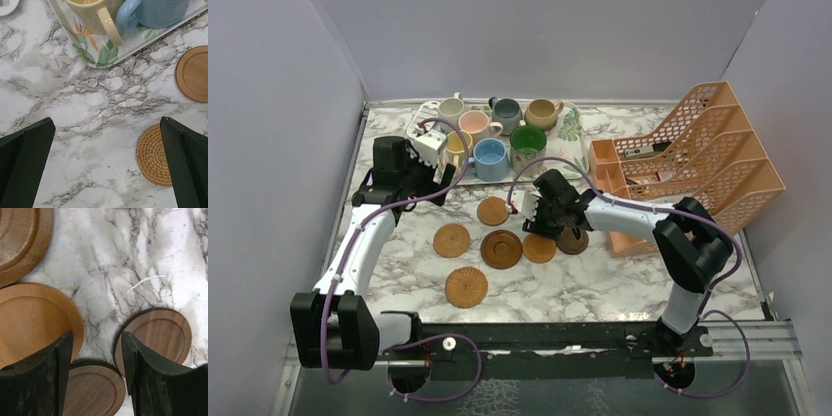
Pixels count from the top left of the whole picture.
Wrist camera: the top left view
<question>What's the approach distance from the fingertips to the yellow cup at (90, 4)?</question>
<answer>145 millimetres</answer>
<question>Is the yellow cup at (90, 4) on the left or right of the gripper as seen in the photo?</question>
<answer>Left</answer>
